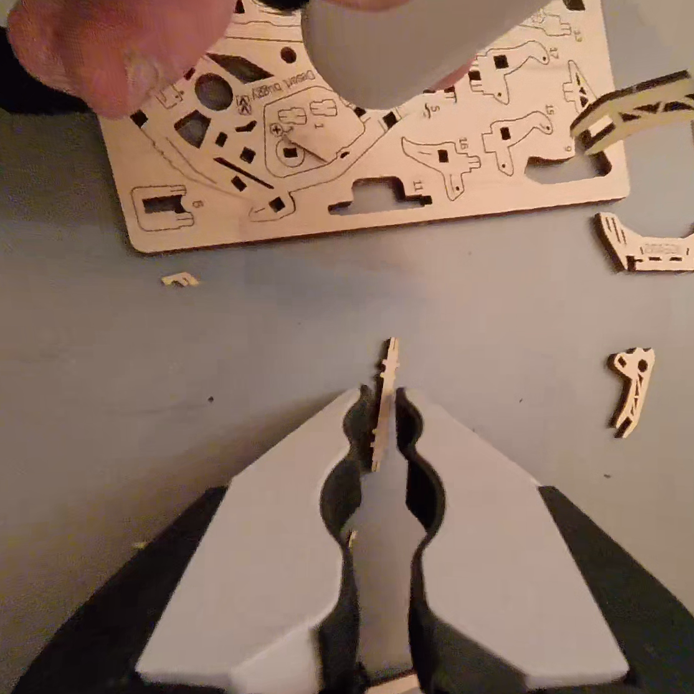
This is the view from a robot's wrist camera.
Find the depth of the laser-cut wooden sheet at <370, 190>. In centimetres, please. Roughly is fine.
17 cm
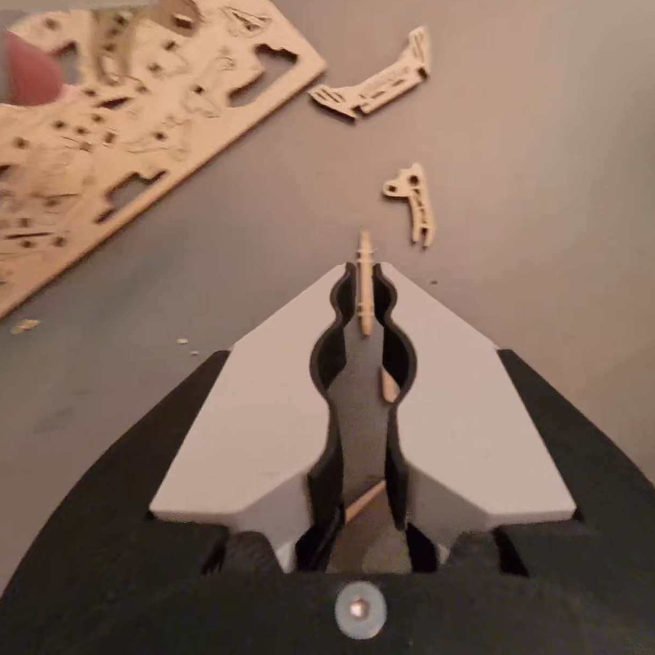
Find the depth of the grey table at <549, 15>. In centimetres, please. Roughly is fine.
18 cm
